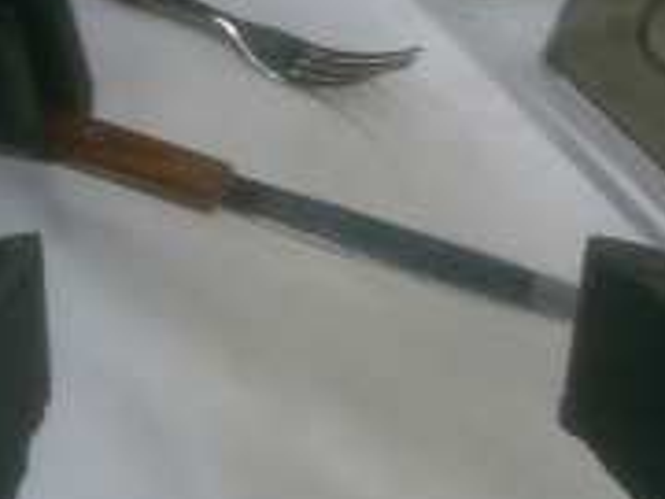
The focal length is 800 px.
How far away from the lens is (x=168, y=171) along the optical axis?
197mm

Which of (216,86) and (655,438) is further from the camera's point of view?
(216,86)

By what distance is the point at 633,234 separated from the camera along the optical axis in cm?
26.4

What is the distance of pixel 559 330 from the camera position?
237mm

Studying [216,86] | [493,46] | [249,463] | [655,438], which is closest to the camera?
[655,438]

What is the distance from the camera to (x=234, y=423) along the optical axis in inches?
7.97

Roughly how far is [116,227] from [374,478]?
0.101 metres

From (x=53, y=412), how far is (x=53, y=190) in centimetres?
7.2

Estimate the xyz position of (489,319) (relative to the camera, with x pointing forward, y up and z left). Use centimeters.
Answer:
(23.5, -2.0, -4.3)

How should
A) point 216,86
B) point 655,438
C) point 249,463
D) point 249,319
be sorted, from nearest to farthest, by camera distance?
point 655,438 < point 249,463 < point 249,319 < point 216,86

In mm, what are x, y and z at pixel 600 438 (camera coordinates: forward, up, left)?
(98, -22, -31)

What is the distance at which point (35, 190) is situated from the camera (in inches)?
9.19

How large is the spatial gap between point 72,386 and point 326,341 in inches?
2.71

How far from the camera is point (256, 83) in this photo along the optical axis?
27.7 cm

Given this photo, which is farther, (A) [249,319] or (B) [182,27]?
(B) [182,27]

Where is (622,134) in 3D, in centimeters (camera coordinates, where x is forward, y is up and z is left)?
(29.1, 4.0, -9.9)

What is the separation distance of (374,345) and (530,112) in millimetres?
116

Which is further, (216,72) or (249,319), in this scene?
(216,72)

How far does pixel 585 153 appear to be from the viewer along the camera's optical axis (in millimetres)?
283

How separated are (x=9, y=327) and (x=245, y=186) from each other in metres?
0.126

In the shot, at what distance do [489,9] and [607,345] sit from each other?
253 mm

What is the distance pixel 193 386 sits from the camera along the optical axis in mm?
206

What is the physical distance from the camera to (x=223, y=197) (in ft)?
0.659
